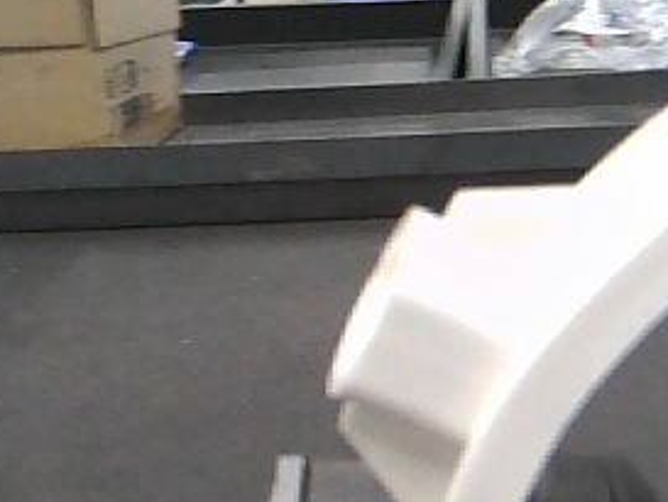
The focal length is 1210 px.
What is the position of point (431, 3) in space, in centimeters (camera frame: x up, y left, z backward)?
(37.1, -14.5, -179.6)

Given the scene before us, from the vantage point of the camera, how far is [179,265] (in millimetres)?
997

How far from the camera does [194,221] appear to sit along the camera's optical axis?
3.493 feet

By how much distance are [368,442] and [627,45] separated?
1.599 metres

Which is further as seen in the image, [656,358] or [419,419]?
[656,358]

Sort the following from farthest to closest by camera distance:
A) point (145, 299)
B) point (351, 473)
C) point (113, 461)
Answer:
point (145, 299) → point (113, 461) → point (351, 473)

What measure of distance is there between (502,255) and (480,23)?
166.8 centimetres

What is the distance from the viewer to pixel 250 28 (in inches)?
74.05

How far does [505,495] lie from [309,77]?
65.22 inches

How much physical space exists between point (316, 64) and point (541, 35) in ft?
1.104

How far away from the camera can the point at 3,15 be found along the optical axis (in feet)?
3.387

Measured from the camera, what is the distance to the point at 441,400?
0.267 feet

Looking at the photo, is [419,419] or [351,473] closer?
[419,419]

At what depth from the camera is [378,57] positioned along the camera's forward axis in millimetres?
1771

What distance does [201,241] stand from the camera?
103.7 cm

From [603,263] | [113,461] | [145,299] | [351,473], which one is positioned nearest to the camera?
[603,263]

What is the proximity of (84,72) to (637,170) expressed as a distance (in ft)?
3.263

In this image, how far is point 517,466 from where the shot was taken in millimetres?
80

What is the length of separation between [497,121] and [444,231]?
44.06 inches

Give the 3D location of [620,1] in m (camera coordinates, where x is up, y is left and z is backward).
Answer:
(0.351, -0.400, -1.661)

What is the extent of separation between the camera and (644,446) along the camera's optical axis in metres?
0.699

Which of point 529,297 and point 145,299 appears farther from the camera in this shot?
point 145,299

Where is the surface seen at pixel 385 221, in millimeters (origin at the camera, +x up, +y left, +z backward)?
(25, -43, -1030)
